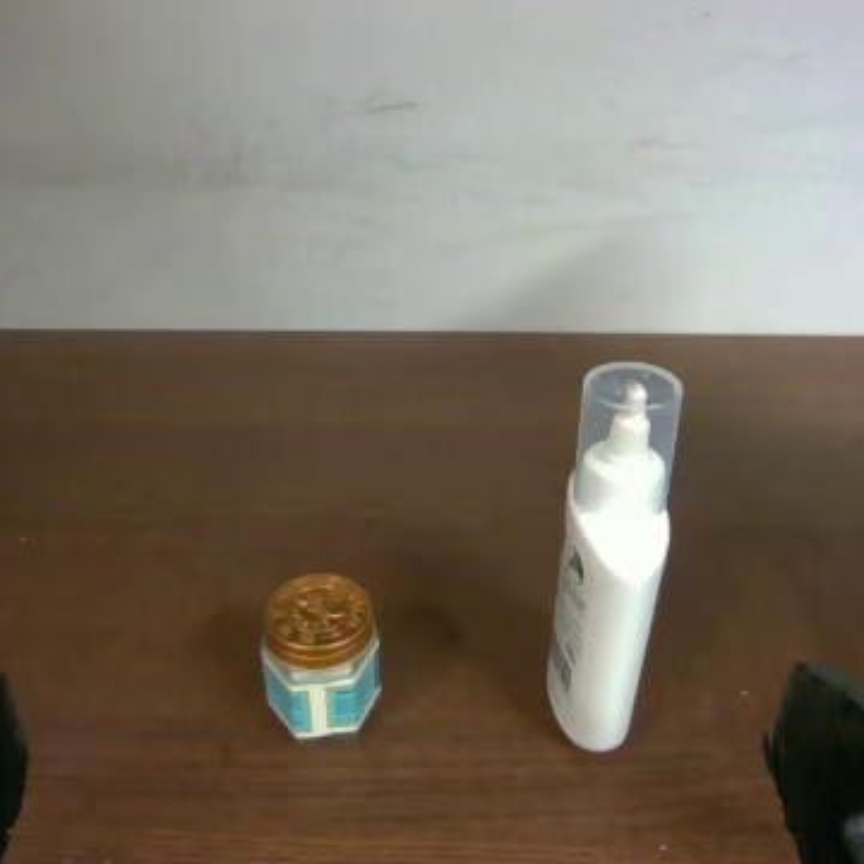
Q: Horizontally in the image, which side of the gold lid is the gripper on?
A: Right.
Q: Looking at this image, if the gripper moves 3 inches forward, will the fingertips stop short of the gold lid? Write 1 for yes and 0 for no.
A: 1
